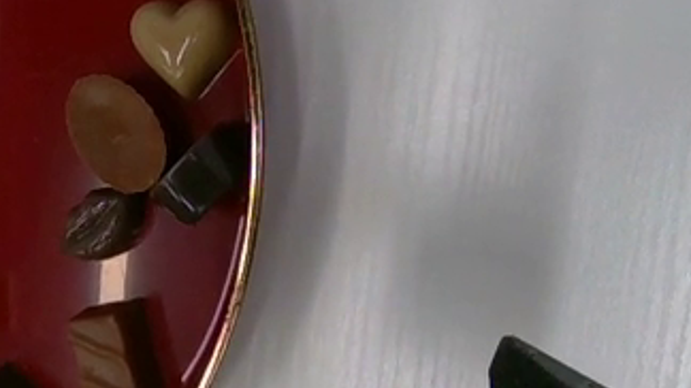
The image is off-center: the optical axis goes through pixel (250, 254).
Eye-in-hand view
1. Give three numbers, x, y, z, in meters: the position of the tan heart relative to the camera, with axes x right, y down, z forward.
(-0.018, -0.057, 0.227)
